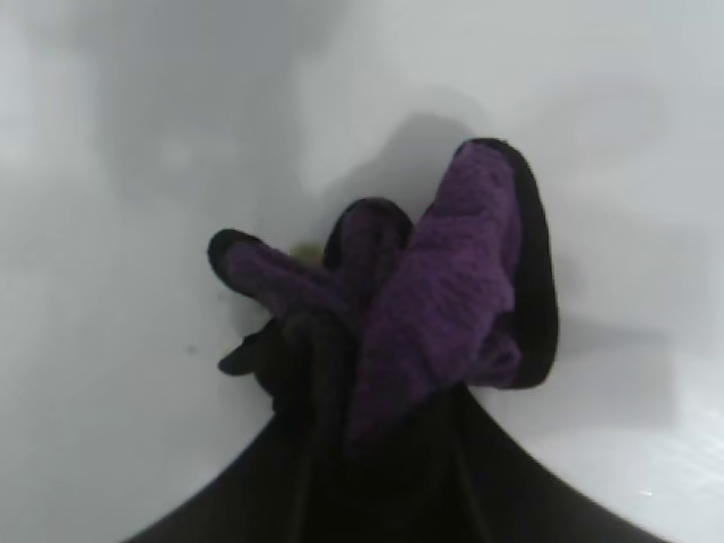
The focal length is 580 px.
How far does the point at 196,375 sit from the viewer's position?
0.14m

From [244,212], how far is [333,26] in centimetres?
5.0

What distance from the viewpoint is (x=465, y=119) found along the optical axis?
13.5 cm

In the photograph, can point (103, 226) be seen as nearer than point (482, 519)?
No

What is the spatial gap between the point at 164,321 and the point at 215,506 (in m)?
0.08

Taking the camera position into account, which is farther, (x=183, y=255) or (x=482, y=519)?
(x=183, y=255)

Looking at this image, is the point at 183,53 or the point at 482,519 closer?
the point at 482,519

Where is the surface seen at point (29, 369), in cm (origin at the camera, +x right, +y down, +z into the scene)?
(-8.8, 2.9, 15.4)

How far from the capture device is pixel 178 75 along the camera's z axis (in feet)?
0.48

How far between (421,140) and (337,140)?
0.02 m

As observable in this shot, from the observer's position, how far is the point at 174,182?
0.14 meters

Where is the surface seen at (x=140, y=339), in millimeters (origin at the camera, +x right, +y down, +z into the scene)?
(-57, 21, 148)

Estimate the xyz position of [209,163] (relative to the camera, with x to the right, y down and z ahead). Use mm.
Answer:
(-38, -24, 144)

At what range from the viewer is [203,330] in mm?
144

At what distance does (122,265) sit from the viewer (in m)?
0.15

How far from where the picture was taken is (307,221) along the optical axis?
0.14 metres

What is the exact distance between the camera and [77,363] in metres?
0.15

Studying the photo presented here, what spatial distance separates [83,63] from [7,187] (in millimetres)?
38

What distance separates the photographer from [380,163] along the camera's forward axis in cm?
13.5

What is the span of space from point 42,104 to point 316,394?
0.11 metres
